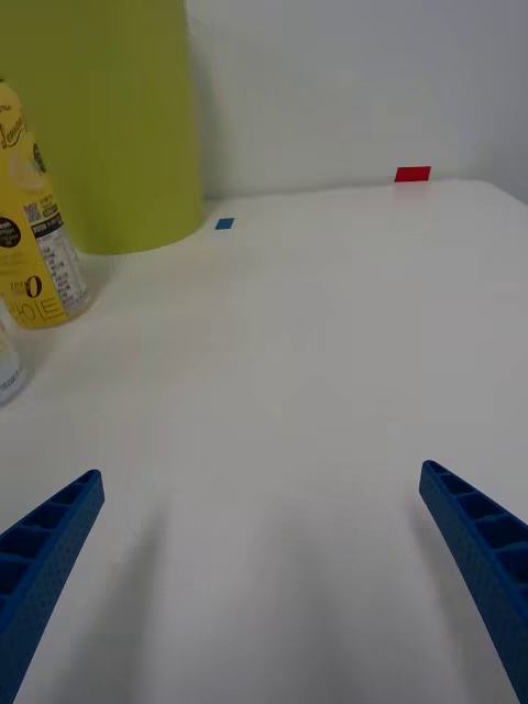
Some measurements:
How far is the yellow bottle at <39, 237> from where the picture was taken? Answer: 30.6 cm from the camera.
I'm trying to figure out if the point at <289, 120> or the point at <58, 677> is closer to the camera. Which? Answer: The closer one is the point at <58, 677>.
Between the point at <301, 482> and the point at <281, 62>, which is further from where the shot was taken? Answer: The point at <281, 62> is deeper.
